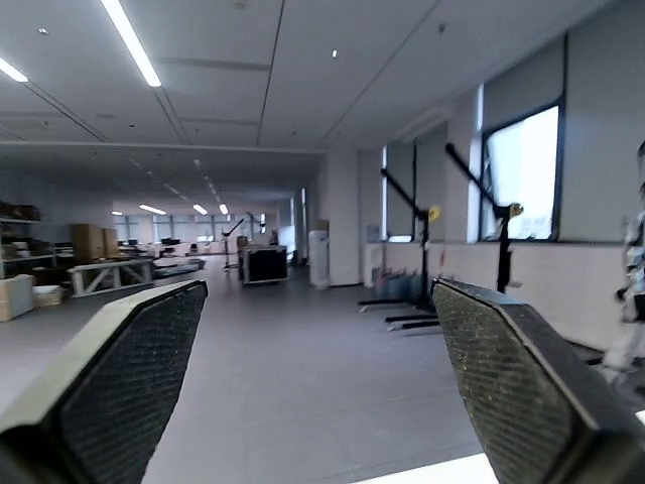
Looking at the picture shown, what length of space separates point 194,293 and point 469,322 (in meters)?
0.078

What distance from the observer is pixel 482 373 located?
0.241 feet

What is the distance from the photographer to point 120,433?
0.063m

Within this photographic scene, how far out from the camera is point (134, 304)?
2.72 inches

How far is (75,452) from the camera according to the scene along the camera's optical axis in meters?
0.051

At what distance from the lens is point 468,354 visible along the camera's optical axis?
0.079 meters

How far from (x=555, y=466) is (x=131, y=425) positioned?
0.083m

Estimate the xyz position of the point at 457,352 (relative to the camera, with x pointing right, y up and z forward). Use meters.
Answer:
(0.037, -0.024, 0.084)

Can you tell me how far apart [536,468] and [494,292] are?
3.6cm

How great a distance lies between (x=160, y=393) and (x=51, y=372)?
0.090 ft

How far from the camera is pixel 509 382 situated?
0.065 metres

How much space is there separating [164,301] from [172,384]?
0.076 ft

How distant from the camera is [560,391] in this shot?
52mm

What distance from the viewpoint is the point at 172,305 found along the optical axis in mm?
80

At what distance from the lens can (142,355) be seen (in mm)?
69

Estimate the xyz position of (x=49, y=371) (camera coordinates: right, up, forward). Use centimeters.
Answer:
(-4.8, -1.9, 5.3)

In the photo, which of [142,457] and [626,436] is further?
[142,457]

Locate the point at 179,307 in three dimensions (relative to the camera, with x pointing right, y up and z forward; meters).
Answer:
(-0.039, -0.012, 0.084)

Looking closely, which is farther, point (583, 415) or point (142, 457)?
point (142, 457)
